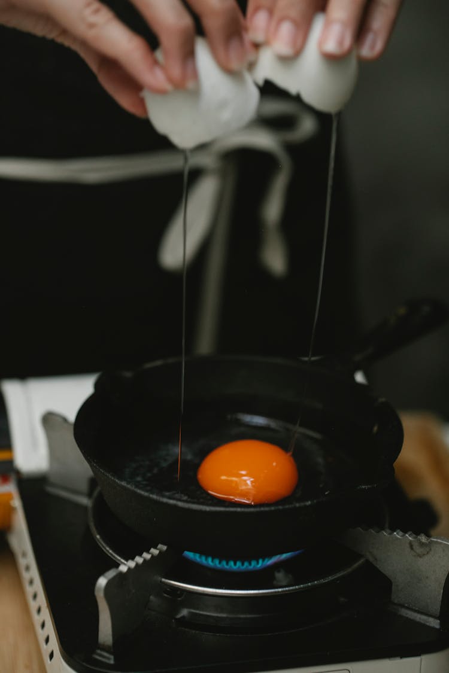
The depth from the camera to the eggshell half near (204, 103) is 42.4 cm.
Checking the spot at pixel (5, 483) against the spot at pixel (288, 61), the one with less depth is the spot at pixel (288, 61).
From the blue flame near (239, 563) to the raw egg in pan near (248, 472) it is 4.4 cm.
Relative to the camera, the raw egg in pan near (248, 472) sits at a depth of 47.5 cm.
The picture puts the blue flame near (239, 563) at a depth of 44.6 cm.
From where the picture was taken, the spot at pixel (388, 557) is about 44.5 cm away.
